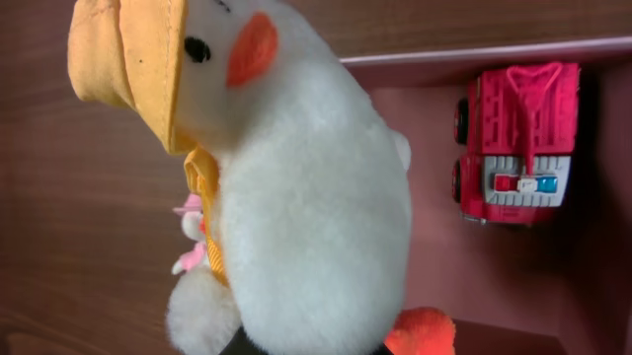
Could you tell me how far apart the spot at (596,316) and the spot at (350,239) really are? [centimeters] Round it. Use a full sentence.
The actual distance between the spot at (596,316) and the spot at (350,239) is close to 21 centimeters.
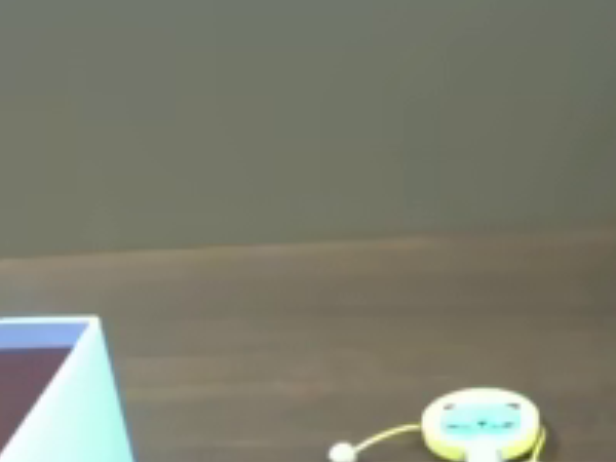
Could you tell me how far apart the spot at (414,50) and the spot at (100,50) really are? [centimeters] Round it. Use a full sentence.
The actual distance between the spot at (414,50) and the spot at (100,50) is close to 19 centimeters.
